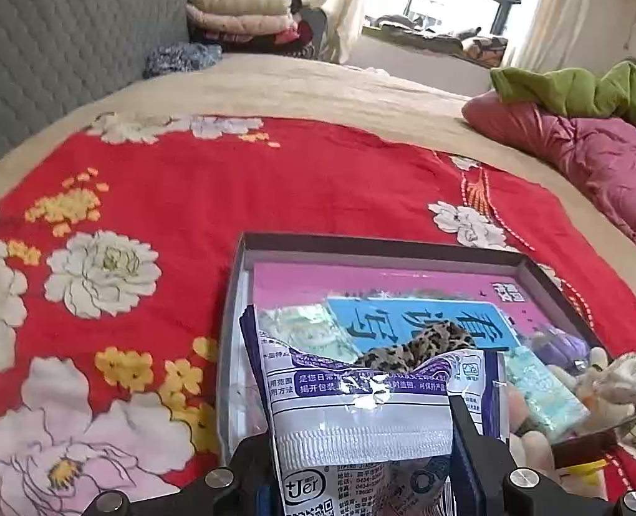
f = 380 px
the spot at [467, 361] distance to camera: 0.5 ft
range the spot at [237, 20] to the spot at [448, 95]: 3.3 ft
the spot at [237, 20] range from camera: 5.0 ft
